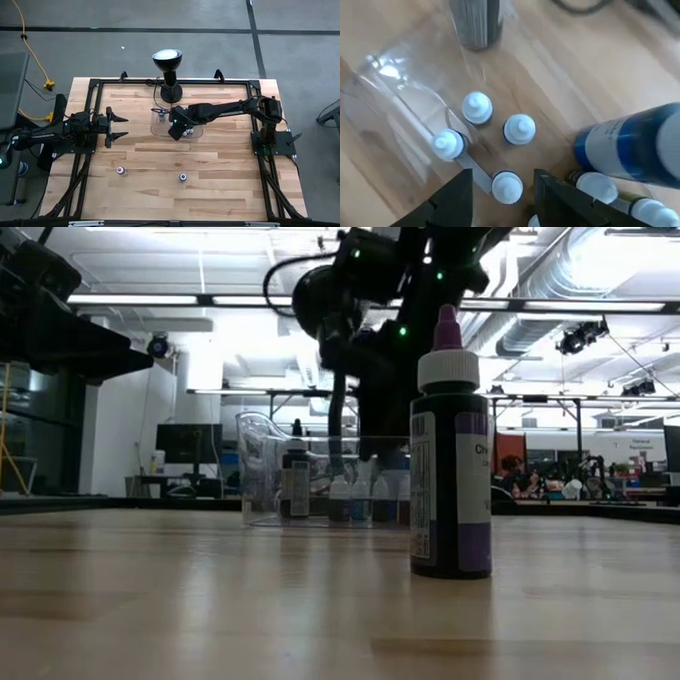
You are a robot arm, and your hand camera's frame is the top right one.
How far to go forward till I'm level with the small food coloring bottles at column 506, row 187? Approx. 2.3 centimeters.
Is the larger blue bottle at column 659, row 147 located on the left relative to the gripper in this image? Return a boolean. False
